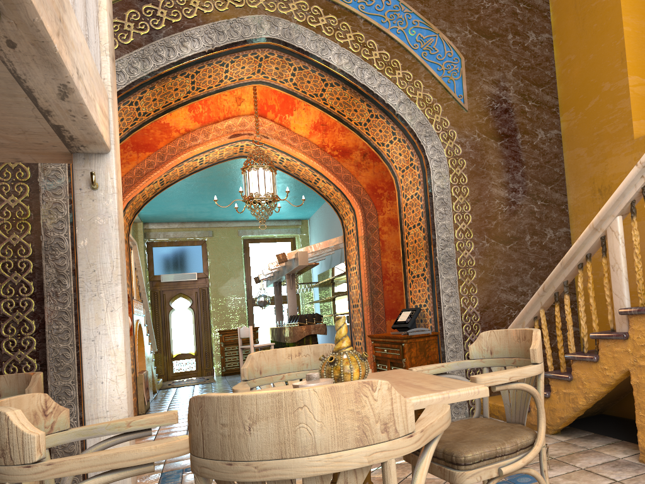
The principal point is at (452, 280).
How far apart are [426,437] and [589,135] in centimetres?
610

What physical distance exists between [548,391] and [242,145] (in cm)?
684

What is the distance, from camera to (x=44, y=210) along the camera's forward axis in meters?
4.78

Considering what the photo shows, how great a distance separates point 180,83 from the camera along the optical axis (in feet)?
19.1

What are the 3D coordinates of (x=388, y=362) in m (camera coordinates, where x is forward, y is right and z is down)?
(6.89, -0.80, 1.05)

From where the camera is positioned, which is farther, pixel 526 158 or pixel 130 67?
pixel 526 158

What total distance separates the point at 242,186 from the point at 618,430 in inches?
393

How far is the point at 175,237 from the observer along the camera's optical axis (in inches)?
595

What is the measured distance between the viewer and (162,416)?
224 centimetres

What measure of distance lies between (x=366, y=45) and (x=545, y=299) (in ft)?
12.1

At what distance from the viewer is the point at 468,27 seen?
6.90 meters

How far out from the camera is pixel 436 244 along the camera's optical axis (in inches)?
254

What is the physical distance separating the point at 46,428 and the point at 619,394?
4742mm

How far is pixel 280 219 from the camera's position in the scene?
53.3ft

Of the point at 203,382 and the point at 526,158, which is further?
the point at 203,382

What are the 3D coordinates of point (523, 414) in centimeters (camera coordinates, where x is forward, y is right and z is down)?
(292, 40, 73)

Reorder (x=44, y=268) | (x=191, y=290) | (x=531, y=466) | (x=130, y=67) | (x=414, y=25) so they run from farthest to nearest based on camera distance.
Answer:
(x=191, y=290) → (x=414, y=25) → (x=130, y=67) → (x=44, y=268) → (x=531, y=466)

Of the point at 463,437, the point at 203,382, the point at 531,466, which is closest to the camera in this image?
the point at 463,437

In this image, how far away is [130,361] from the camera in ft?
11.2

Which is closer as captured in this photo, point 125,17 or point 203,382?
point 125,17

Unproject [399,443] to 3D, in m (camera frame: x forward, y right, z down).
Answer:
(1.41, -0.13, 0.43)

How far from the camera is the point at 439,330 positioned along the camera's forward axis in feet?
21.0

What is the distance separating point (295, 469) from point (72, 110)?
236 cm
